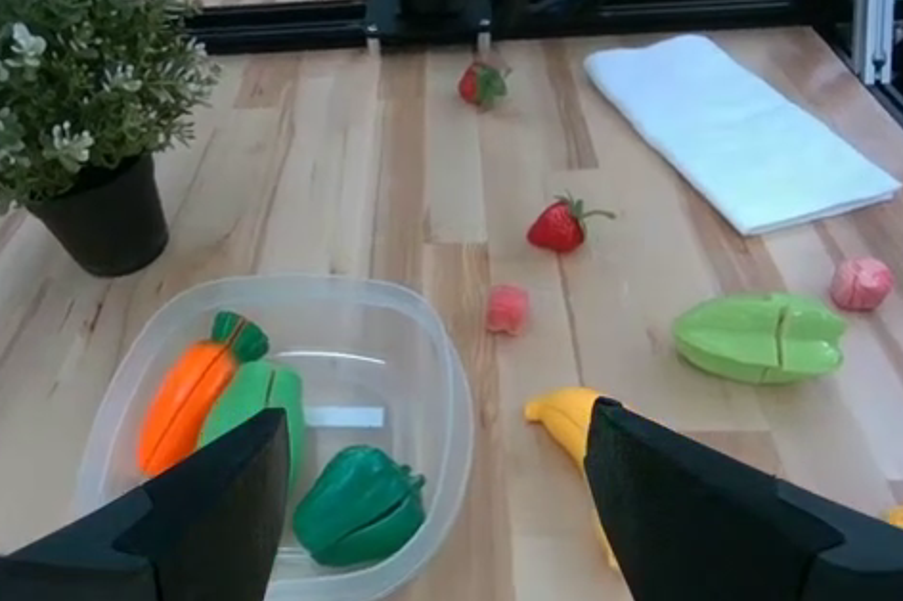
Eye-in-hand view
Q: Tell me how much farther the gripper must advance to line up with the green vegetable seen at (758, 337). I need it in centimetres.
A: Around 19.3 cm to go.
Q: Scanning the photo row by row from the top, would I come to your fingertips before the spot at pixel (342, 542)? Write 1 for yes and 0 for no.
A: 1.
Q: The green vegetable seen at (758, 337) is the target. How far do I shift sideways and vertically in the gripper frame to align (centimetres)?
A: The alignment correction needed for the green vegetable seen at (758, 337) in the gripper's frame is 18.2 cm to the right and 5.7 cm down.
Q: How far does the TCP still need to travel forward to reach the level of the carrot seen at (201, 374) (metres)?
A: 0.186 m ahead.
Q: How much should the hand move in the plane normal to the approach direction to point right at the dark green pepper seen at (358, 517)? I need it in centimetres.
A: The alignment correction needed for the dark green pepper seen at (358, 517) in the gripper frame is 1.7 cm to the left and 10.6 cm down.
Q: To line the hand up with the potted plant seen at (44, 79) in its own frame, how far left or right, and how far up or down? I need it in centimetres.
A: Aligning the claw with the potted plant seen at (44, 79) in the end effector's frame takes 17.5 cm to the left and 6.5 cm up.
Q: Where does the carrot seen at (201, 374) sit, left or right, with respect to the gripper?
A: Left, that's it.
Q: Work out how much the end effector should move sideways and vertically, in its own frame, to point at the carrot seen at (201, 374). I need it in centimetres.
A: The alignment correction needed for the carrot seen at (201, 374) in gripper coordinates is 9.8 cm to the left and 7.4 cm down.
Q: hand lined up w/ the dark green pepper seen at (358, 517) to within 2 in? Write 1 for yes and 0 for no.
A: 0
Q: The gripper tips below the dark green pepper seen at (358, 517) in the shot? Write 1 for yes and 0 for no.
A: 0.
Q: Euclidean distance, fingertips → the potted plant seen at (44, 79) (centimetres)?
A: Estimated at 29.6 cm.
